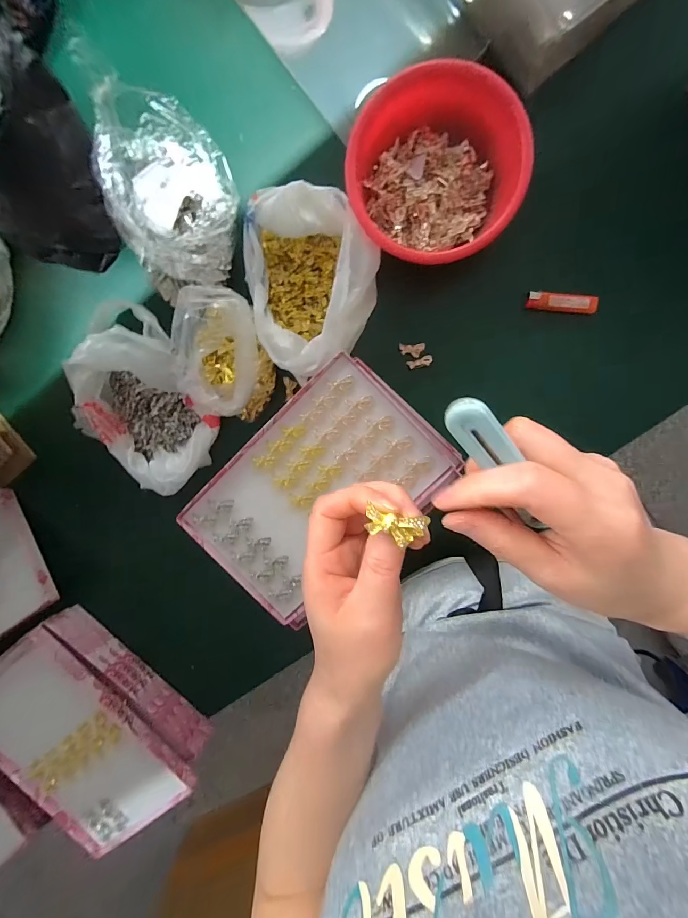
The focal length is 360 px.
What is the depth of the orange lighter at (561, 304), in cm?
44.7
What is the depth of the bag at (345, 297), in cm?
44.2
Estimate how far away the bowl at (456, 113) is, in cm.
41.2
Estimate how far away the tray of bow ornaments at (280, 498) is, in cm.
43.7
